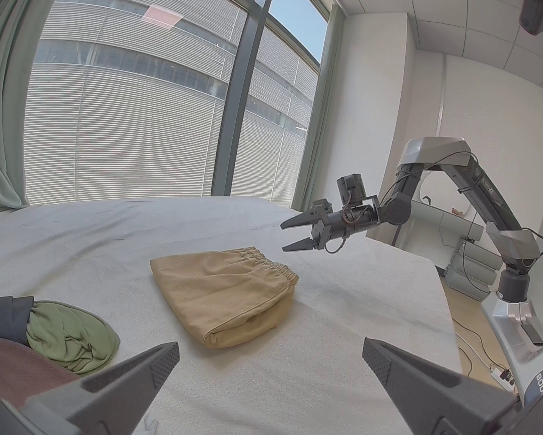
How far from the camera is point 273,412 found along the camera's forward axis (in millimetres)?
158

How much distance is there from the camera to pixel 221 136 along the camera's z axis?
58.60 inches

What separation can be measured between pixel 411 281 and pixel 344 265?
284mm

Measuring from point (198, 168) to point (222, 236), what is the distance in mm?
976

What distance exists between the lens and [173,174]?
1.285 metres

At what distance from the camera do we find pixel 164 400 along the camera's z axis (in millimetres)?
141

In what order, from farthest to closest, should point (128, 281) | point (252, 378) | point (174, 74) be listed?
point (174, 74) → point (128, 281) → point (252, 378)

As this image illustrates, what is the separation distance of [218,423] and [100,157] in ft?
4.245

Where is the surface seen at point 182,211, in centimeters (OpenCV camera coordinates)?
(-41.3, -3.4, 87.3)

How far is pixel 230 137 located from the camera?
145.0 cm

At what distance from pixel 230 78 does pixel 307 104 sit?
1009mm

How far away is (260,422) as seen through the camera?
143mm

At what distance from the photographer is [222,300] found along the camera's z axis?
0.282m

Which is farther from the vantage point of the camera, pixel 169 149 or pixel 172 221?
pixel 169 149

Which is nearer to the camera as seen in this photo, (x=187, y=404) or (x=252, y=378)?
(x=187, y=404)

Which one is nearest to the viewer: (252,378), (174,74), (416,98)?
(252,378)

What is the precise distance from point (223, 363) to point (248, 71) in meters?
1.729

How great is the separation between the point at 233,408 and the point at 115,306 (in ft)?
0.803

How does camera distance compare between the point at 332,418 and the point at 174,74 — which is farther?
the point at 174,74

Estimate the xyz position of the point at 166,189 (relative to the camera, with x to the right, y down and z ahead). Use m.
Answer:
(-0.725, -0.211, 1.277)

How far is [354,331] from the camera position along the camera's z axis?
1.048 feet

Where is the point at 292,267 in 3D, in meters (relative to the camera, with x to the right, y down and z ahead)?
(0.059, 0.138, 0.535)

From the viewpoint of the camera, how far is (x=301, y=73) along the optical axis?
74.87 inches
